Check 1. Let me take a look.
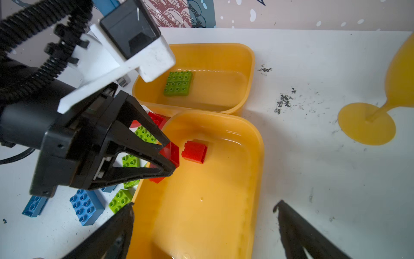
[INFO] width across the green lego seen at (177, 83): 0.064 m
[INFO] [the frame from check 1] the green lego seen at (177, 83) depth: 0.361 m
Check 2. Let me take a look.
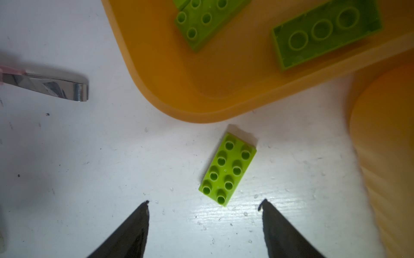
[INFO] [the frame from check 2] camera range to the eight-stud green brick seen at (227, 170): 0.140 m
